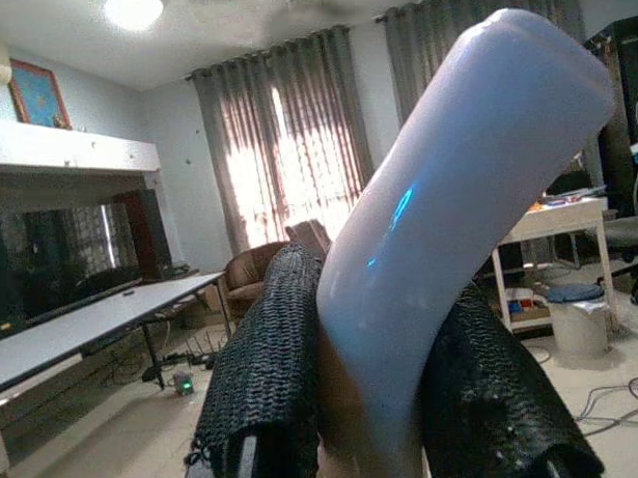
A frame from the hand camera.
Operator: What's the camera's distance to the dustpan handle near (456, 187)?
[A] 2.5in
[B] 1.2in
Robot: A
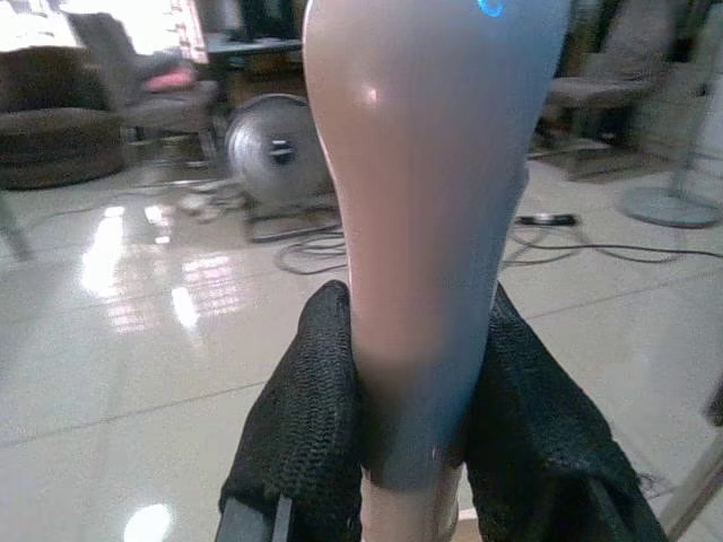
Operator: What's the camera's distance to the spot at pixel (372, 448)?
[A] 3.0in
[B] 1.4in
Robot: A
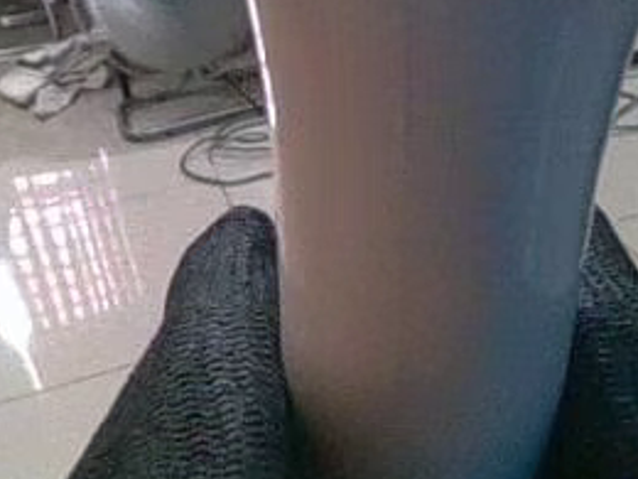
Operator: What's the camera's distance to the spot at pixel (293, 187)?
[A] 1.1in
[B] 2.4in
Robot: B
